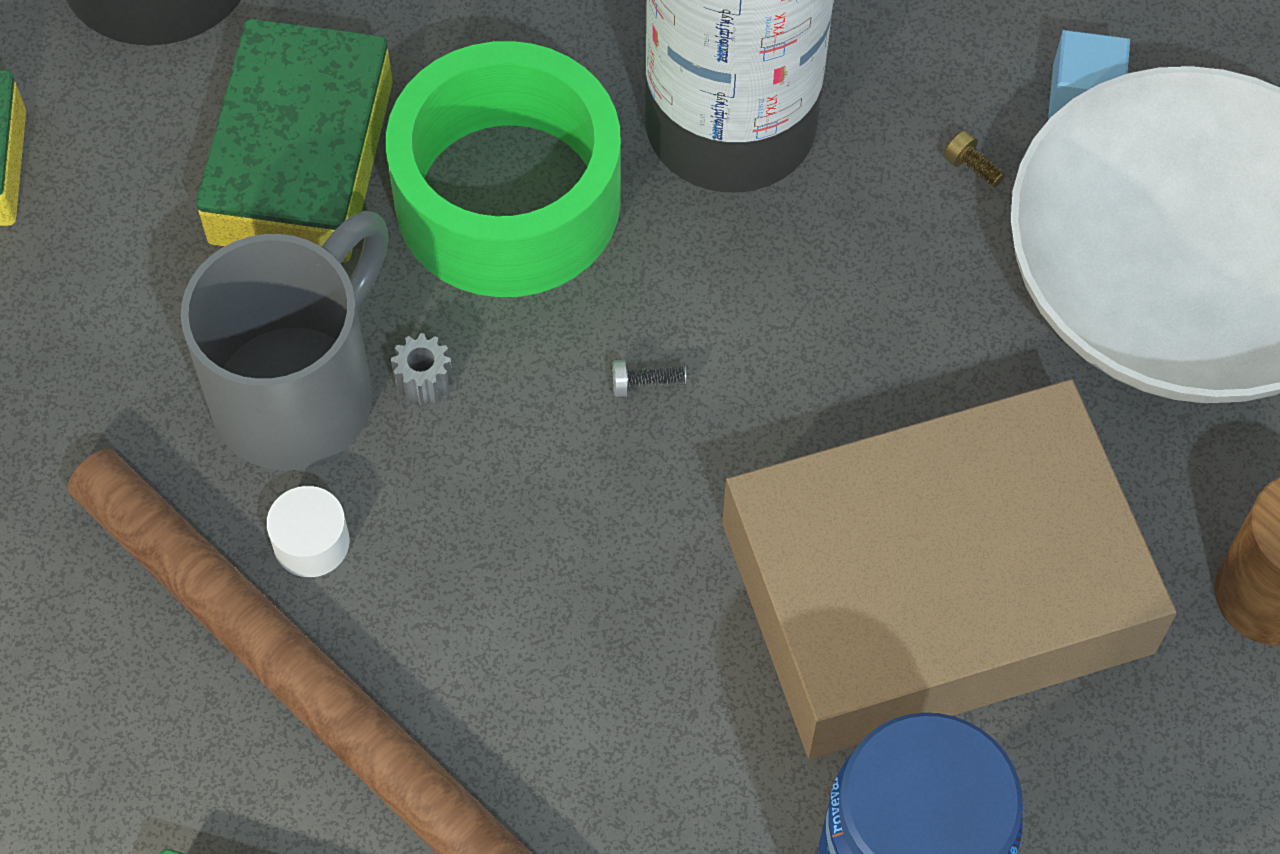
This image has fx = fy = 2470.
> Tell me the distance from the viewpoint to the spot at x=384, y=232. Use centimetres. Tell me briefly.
Approximately 100.7 centimetres.
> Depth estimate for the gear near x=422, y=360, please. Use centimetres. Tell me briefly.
It's roughly 102.5 centimetres from the lens.
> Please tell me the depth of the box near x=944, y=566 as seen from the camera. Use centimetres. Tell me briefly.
That's 94.5 centimetres.
